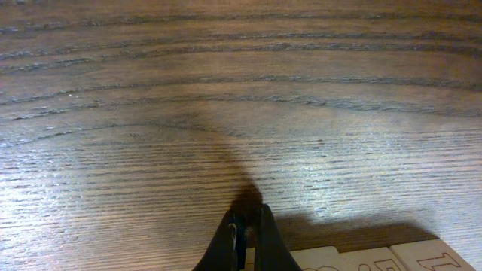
Is the gripper currently to the right of the wooden block at x=377, y=259, so that it must move left? Yes or no?

no

To line the tool tip up with the wooden block at x=377, y=259, do you move up or down in the image? Reply in plain English.

In the wrist camera image, pointing straight at the wooden block at x=377, y=259 requires the gripper to move down.

Along the line the hand is pointing, how far ahead of the fingertips does the wooden block at x=377, y=259 lie? Reply in plain English.

The forward distance from the fingertips along the gripper's pointing direction to the wooden block at x=377, y=259 is 0.7 centimeters.

